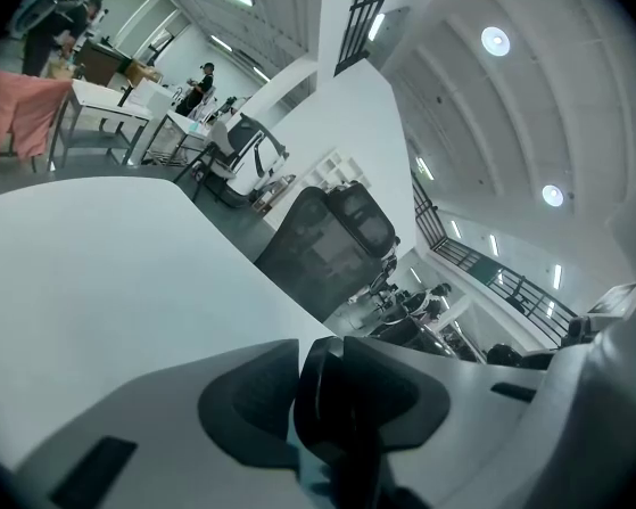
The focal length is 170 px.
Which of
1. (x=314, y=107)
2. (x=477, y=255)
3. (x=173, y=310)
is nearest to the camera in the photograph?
(x=173, y=310)

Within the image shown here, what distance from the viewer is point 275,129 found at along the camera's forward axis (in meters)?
2.882

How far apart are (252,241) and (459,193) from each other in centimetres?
820.3

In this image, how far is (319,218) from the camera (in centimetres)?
68.3

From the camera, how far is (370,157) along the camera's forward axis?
309.6 cm

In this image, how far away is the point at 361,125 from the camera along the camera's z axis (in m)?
2.874

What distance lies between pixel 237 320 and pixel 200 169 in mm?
2449

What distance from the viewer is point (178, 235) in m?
0.296

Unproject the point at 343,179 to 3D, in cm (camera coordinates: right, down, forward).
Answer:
(48.2, -145.3, 314.9)

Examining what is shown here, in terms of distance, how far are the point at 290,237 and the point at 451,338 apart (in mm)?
4876

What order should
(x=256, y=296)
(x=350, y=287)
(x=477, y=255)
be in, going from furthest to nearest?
1. (x=477, y=255)
2. (x=350, y=287)
3. (x=256, y=296)

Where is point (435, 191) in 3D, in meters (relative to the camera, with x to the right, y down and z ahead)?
(5.752, -3.071, 7.223)

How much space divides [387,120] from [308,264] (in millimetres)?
3787

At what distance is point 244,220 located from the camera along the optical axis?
2350 millimetres

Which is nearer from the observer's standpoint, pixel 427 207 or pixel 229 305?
pixel 229 305

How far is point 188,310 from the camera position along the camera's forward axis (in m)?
0.225

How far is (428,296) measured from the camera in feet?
7.943

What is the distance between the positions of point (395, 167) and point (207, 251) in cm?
385.9

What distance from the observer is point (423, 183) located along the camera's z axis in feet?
23.839

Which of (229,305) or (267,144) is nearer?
(229,305)

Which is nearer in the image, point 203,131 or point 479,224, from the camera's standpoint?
point 203,131

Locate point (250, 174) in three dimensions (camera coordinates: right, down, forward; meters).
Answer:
(-0.867, -1.027, 2.027)

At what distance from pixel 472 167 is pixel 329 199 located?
7.353 meters
